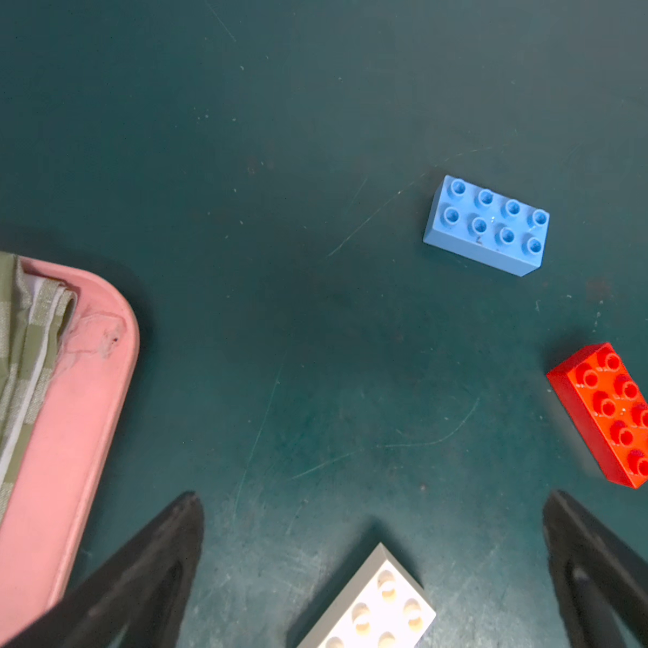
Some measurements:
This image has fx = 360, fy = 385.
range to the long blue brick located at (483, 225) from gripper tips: 15.0 centimeters
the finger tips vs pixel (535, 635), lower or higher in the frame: higher
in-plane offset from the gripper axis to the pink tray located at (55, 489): left by 13.6 centimeters; down by 4.4 centimeters
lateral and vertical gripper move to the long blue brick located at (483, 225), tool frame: right by 5.9 centimeters; up by 4.1 centimeters
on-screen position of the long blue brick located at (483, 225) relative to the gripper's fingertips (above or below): above
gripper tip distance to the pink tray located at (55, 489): 15.0 centimeters
